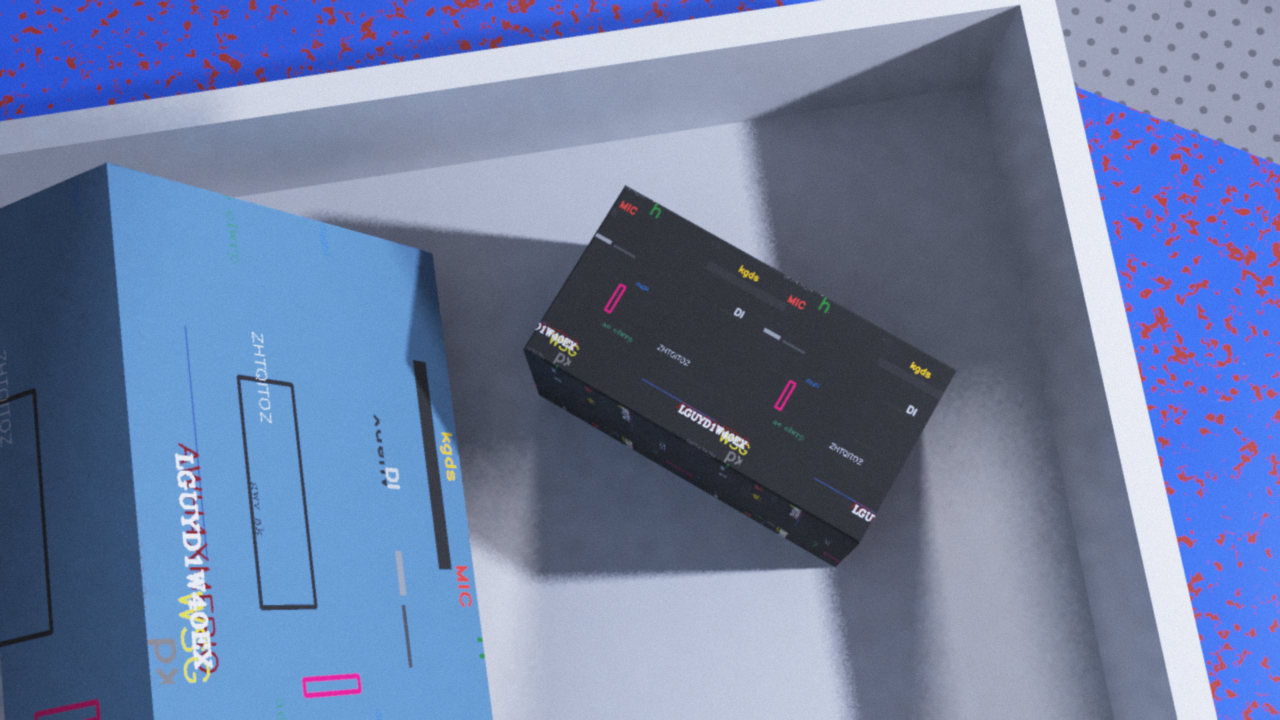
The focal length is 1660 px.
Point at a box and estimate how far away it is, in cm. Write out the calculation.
Pixel: (734, 376)
Edges: (565, 282), (899, 471)
Apparent size = √((899 − 565)² + (471 − 282)²) = 384 px
Actual size ≈ 12.2 cm
Depth = focal length × actual size / apparent size = 1660 × 12.2 / 384 = 52.7 cm
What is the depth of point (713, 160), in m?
0.62
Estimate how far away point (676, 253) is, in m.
0.54
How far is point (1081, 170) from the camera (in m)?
0.54
